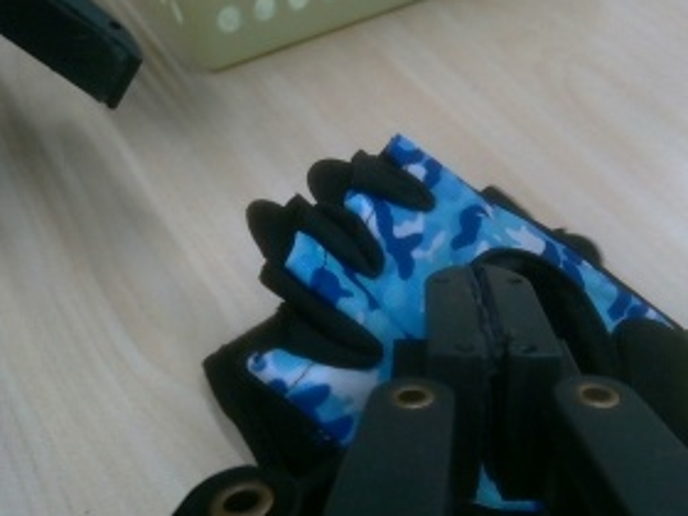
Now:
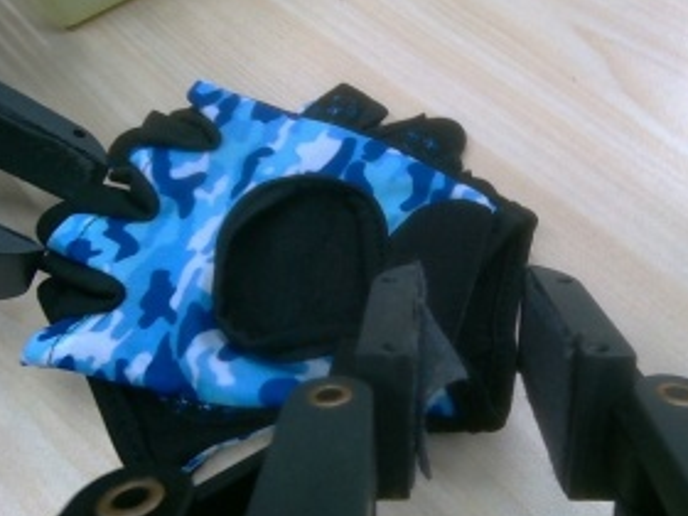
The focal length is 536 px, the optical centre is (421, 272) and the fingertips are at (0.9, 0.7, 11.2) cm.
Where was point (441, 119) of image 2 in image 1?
[581, 236]
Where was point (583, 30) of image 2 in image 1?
out of view
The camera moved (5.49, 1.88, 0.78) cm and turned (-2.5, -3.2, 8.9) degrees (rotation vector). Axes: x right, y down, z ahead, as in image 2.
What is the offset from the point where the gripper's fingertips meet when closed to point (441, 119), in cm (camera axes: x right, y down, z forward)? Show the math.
Match in image 1: (581, 236)
Lens distortion: small
Corrected for the turn = (581, 236) rotated by (2.5, 3.2, -8.9) degrees = (605, 184)
Parallax in x = 605 - 441 = 164 px
Pixels from centre = 605 - 421 = 184 px
Depth = (focal length * move right - pixels from centre * move ahead) / parallax = (536 * 5.49 - 184 * 0.78) / 164 = (2942.64 - 143.52) / 164 = 2799.12 / 164 = 17.1 cm
Right of the camera = (x - centre x) * depth / focal length = (441 - 421) * 17.1 / 536 = 0.6 cm
Down from the camera = (y - centre y) * depth / focal length = (119 - 272) * 17.1 / 536 = -4.9 cm
From the fingertips = (right, down, depth) - fingertips = (0.6, -4.9, 17.1) - (0.9, 0.7, 11.2) = (-0.3, -5.6, 5.9) cm
Between the fingers? no
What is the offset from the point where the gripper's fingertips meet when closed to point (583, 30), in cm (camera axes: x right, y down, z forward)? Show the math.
Match in image 1: out of view, so can't triangulate
Estimated depth ~ 20.2 cm
Right of the camera = (x - centre x) * depth / focal length = (583 - 421) * 20.2 / 536 = 6.1 cm
Down from the camera = (y - centre y) * depth / focal length = (30 - 272) * 20.2 / 536 = -9.1 cm
From the fingertips = (right, down, depth) - fingertips = (6.1, -9.1, 20.2) - (0.9, 0.7, 11.2) = (5.2, -9.8, 9.0) cm
Between the fingers? no
